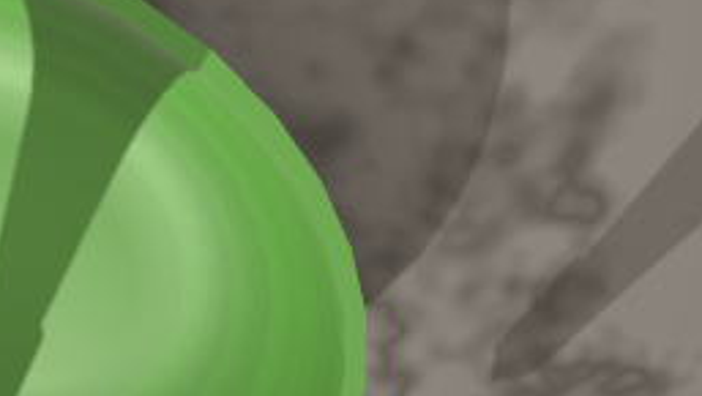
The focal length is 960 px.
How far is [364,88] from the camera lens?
0.462 feet

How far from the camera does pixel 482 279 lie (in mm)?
156

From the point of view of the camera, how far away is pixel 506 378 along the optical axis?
0.545ft

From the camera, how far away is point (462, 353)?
0.163 meters

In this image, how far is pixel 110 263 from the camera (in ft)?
0.487
